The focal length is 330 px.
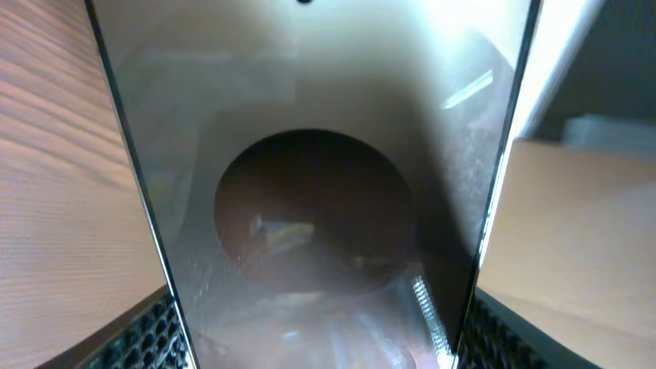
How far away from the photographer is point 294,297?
0.280 feet

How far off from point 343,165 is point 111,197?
30.1cm

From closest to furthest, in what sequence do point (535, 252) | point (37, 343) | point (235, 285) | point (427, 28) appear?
1. point (427, 28)
2. point (235, 285)
3. point (37, 343)
4. point (535, 252)

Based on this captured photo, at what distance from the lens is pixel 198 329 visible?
0.090 metres

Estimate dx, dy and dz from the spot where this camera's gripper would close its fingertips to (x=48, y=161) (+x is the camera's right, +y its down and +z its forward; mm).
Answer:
(-210, -51, 151)

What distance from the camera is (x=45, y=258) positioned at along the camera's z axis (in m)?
0.260

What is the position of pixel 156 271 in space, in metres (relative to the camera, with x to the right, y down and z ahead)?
(-0.191, 0.094, 0.362)

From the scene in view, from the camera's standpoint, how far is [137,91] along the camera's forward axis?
0.219 feet

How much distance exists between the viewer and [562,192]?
0.859m

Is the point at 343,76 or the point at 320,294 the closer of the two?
the point at 343,76

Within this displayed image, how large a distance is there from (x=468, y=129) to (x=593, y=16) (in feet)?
1.903

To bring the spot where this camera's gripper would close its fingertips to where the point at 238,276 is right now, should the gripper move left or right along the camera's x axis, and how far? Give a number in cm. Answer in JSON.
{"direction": "left", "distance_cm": 2.2}

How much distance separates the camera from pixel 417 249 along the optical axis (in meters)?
0.080

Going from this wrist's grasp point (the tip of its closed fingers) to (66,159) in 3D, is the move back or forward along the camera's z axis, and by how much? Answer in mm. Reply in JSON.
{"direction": "forward", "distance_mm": 161}

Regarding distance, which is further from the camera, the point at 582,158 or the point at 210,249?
the point at 582,158

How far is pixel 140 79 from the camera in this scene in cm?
6.6

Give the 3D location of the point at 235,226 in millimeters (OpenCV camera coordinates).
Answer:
(-22, 10, 78)

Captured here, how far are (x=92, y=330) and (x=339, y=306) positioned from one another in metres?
0.335

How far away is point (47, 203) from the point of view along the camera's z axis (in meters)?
0.253

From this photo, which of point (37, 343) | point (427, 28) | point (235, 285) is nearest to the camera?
point (427, 28)

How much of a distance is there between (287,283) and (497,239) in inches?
36.98

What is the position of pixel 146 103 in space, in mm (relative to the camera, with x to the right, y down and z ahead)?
(-38, -17, 68)

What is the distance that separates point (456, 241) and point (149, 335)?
7.2 cm

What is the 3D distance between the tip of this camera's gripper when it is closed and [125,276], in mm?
314

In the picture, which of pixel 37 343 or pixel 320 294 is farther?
pixel 37 343

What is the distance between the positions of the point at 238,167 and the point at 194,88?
0.018m

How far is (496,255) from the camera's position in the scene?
2.908 ft
